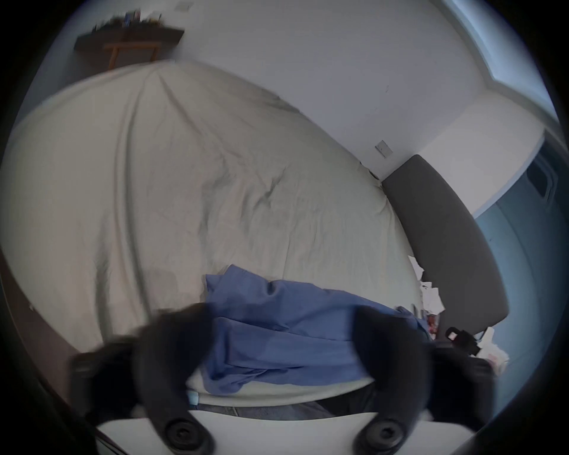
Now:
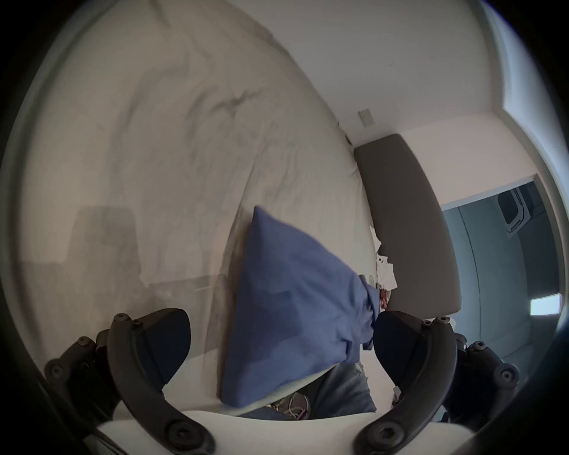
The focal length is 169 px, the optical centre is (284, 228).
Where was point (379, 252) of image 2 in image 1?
[422, 279]
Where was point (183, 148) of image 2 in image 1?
[244, 242]
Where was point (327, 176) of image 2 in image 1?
[353, 226]
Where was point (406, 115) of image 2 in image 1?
[418, 133]
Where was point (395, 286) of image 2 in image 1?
[442, 309]
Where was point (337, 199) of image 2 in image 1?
[366, 243]
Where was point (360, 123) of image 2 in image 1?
[380, 155]
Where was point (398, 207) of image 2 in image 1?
[433, 229]
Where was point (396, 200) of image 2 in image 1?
[430, 222]
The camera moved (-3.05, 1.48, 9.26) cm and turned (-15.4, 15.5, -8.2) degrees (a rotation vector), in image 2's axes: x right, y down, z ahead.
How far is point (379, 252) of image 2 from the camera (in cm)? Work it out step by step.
In image 1: (422, 279)
Lens distortion: too large to triangulate
Estimated depth ~ 95.3 cm
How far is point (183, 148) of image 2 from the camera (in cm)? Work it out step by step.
In image 1: (244, 242)
Lens distortion: too large to triangulate
Estimated depth ~ 11.9 cm
